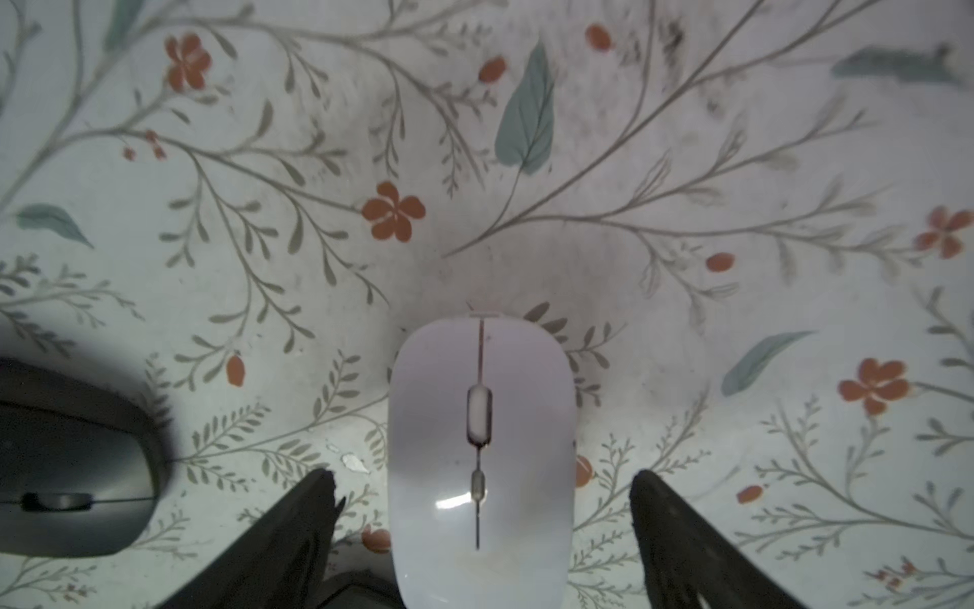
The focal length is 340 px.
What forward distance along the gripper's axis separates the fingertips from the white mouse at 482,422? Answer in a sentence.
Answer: The gripper's remaining advance to be level with the white mouse at 482,422 is 0.3 in.
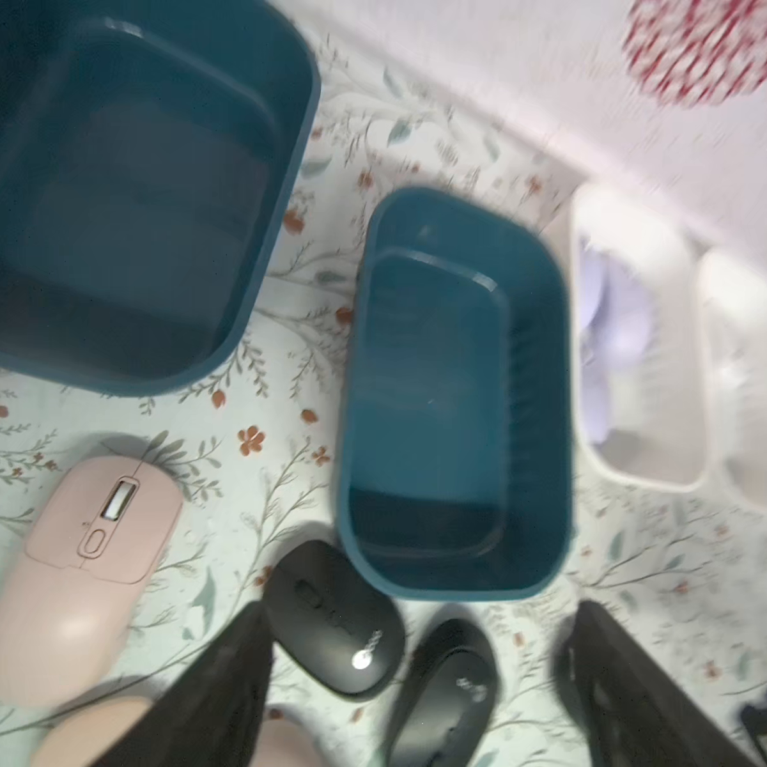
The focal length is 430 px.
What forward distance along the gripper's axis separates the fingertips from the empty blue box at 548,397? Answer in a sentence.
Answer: The gripper's remaining advance to be level with the empty blue box at 548,397 is 8.7 in.
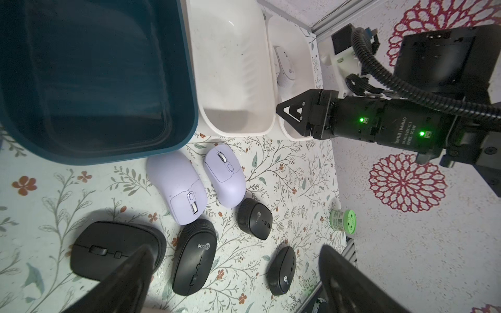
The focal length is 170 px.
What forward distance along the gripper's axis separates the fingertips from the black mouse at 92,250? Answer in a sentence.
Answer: The gripper's remaining advance to be level with the black mouse at 92,250 is 2.4 in.
